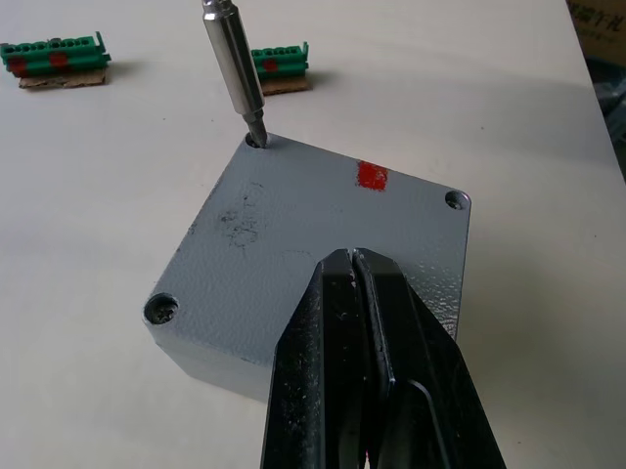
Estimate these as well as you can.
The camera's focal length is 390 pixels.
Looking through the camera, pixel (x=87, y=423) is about 5 inches away.
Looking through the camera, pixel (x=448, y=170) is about 8 inches away.
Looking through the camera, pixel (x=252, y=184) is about 5 inches away.
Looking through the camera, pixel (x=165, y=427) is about 5 inches away.
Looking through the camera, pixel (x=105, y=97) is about 8 inches away.
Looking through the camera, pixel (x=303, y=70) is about 9 inches away.
